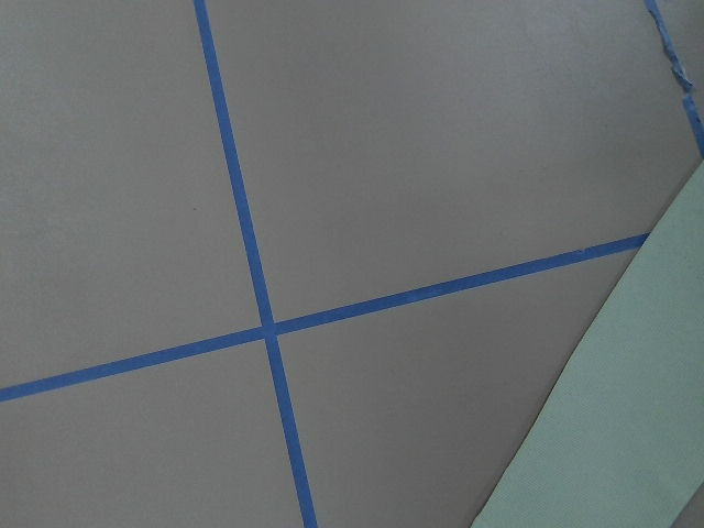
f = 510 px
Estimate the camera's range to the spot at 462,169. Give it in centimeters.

43.7 cm

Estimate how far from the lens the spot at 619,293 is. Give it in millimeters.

420 mm

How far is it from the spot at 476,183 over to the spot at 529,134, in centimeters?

6.5 cm

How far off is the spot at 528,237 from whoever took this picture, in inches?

16.8 in

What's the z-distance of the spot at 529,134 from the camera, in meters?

0.443 m

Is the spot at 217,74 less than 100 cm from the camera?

Yes

